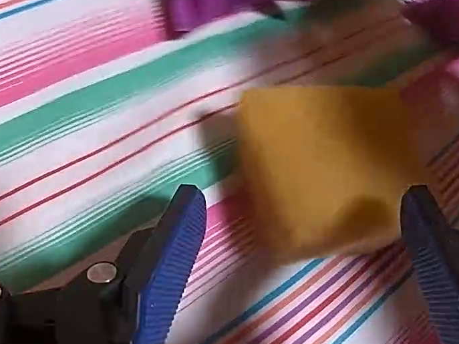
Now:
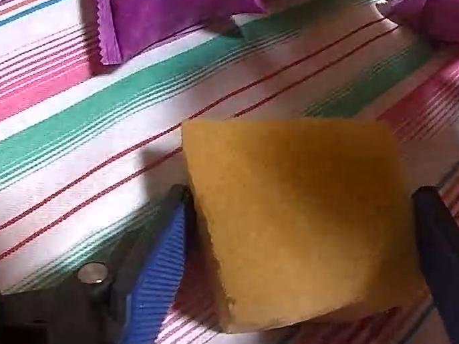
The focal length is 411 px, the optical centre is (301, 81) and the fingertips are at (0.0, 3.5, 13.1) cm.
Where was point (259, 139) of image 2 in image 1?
[300, 104]
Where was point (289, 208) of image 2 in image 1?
[322, 161]
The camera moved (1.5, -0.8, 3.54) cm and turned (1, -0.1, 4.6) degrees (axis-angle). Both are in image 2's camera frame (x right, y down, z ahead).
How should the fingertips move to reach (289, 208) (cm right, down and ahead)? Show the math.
Match in image 1: (322, 161)
Lens distortion: too large to triangulate
Depth ≈ 10.4 cm
Right of the camera = (x - centre x) · depth / focal length = (289 - 301) · 10.4 / 411 = -0.3 cm
Down from the camera = (y - centre y) · depth / focal length = (208 - 81) · 10.4 / 411 = 3.2 cm
From the fingertips = (right, down, depth) - fingertips = (-0.3, 3.2, 10.4) - (0.0, 3.5, 13.1) = (-0.3, -0.3, -2.7) cm
Is that point where the fingertips would close? maybe
